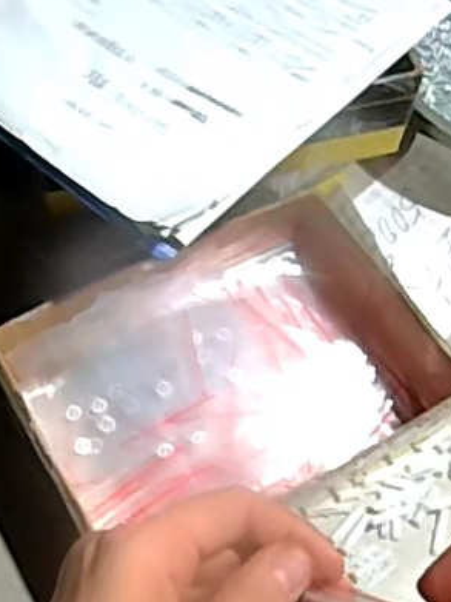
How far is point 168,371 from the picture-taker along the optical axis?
55.8 centimetres

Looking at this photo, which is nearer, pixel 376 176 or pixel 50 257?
pixel 50 257

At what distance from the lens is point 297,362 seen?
57.4 centimetres

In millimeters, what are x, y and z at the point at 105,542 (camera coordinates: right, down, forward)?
(-41, 82, 291)

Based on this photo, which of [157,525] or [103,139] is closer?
[157,525]

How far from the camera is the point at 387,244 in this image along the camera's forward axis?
0.668 m

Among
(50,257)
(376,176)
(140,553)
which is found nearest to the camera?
(140,553)

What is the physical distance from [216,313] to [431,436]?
16.6 centimetres

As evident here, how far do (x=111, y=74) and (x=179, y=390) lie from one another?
0.199 meters

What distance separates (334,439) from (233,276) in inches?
5.34

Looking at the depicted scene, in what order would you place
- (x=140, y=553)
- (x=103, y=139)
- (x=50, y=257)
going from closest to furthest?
(x=140, y=553)
(x=103, y=139)
(x=50, y=257)

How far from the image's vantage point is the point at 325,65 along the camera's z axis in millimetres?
534

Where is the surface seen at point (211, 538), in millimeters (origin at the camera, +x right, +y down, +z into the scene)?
(-5, 83, 303)

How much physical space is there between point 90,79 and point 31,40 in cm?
4.7

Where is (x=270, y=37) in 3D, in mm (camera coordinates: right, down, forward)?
(27, -163, 541)

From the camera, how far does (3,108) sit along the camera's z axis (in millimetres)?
500

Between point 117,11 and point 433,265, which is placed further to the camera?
point 433,265

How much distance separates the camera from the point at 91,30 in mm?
540

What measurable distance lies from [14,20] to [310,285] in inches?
10.31

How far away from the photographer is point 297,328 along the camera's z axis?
0.587 m

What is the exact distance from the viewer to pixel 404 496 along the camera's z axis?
560mm

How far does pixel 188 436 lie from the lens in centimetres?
53.3

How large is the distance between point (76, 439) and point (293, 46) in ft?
0.914
